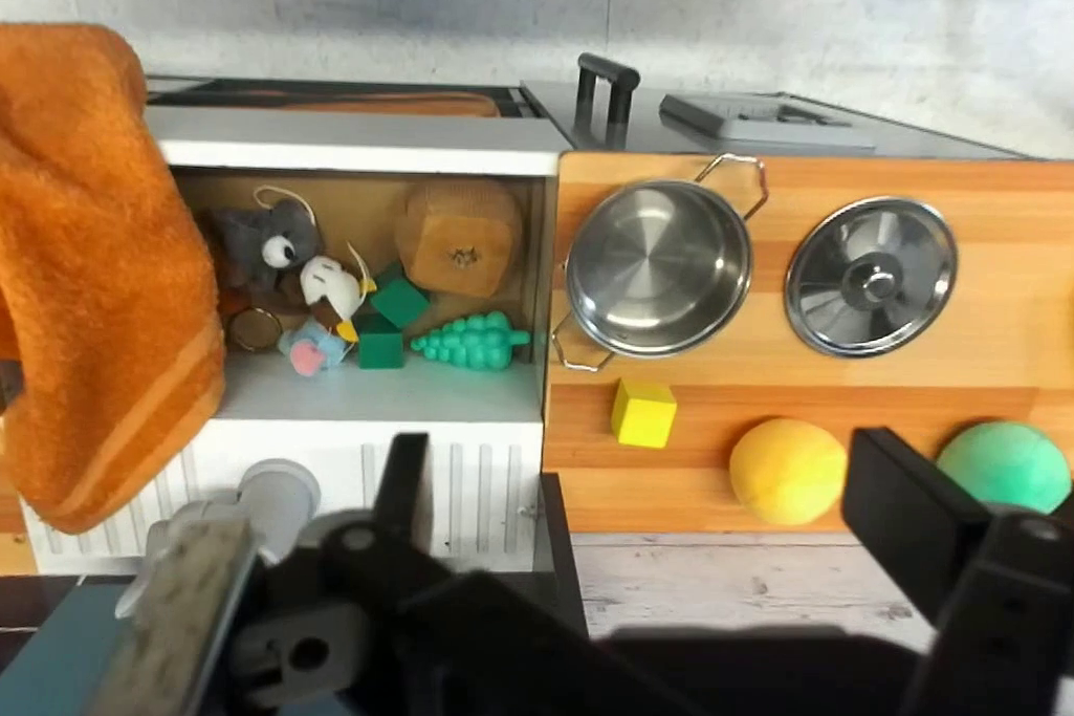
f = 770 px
Measure the pot lid at (870, 277) to the cube at (643, 413), straight line. In mm, please.
Answer:
148
Do you know how wide the cube is? In mm, please.
Answer:
36
